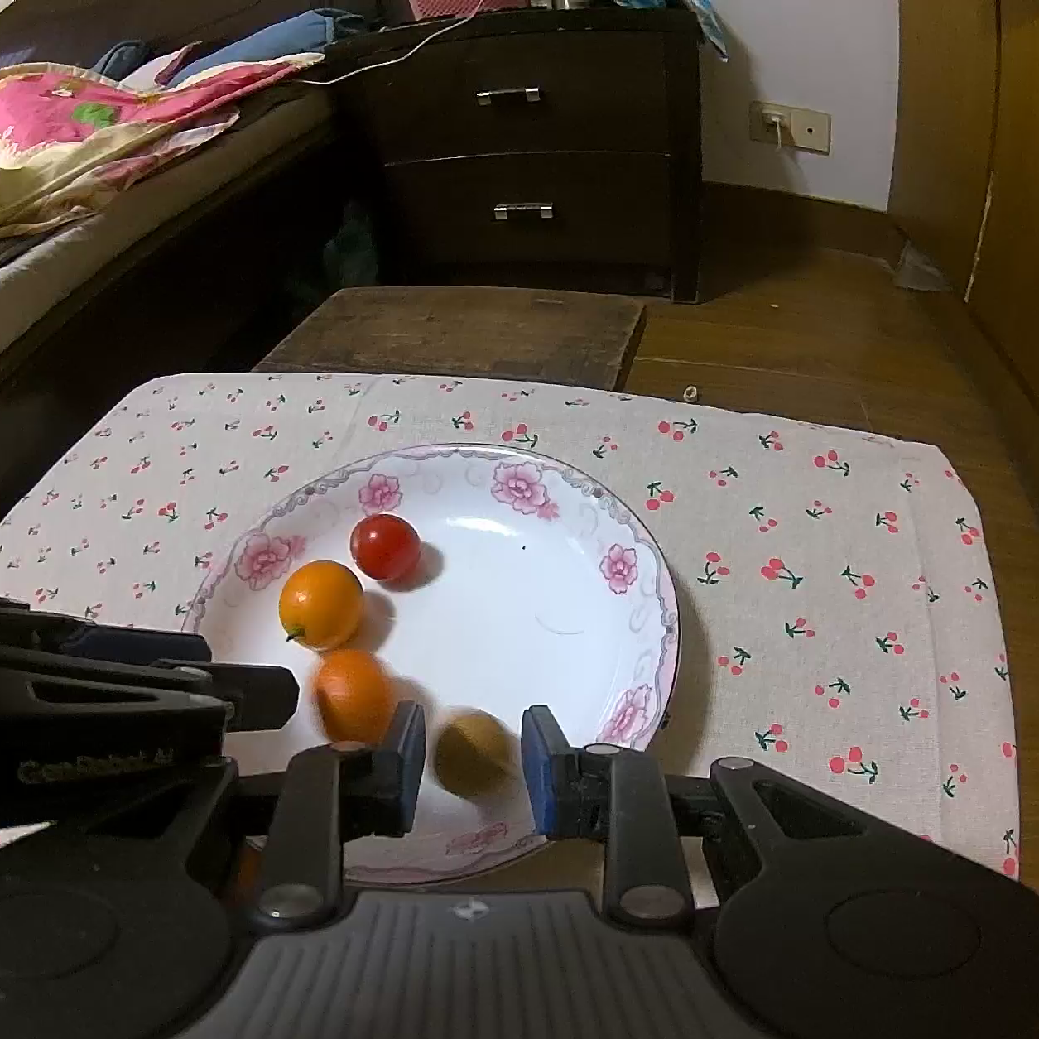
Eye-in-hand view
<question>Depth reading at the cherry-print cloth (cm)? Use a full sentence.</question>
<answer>The distance from the camera to the cherry-print cloth comes out to 23.0cm.</answer>
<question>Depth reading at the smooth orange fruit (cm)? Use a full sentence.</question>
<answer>The distance from the camera to the smooth orange fruit comes out to 22.5cm.</answer>
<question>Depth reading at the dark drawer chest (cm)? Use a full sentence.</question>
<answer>The distance from the camera to the dark drawer chest comes out to 76.5cm.</answer>
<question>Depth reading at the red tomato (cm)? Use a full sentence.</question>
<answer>The distance from the camera to the red tomato comes out to 24.4cm.</answer>
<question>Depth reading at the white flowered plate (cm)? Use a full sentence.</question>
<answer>The distance from the camera to the white flowered plate comes out to 21.8cm.</answer>
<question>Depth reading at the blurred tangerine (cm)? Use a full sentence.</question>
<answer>The distance from the camera to the blurred tangerine comes out to 18.9cm.</answer>
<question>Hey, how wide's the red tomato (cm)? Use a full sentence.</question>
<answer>The real-world width of the red tomato is close to 3.1cm.</answer>
